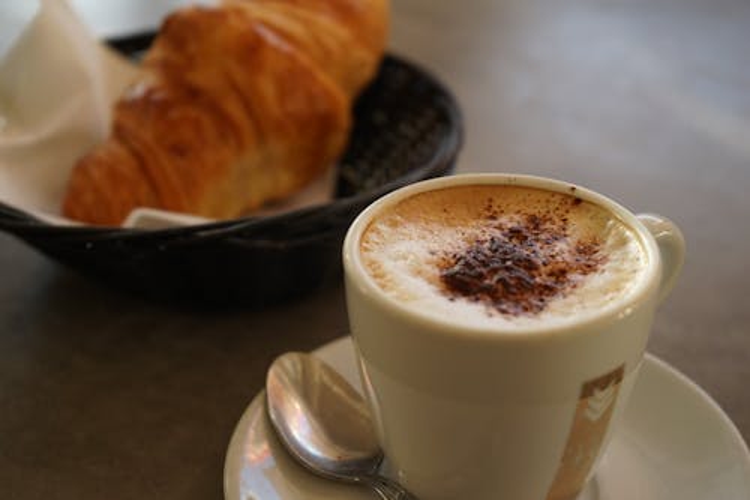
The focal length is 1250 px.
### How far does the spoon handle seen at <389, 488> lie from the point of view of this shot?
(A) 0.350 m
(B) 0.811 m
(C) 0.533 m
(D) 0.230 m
(A)

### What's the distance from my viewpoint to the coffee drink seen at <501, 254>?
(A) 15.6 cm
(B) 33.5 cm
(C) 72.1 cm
(B)

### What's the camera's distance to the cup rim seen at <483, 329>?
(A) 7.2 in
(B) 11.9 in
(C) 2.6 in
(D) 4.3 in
(B)

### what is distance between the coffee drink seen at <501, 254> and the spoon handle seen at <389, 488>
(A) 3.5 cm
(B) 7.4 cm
(B)

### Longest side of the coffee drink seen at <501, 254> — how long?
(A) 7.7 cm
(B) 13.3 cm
(A)

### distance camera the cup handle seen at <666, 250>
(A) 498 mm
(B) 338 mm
(B)

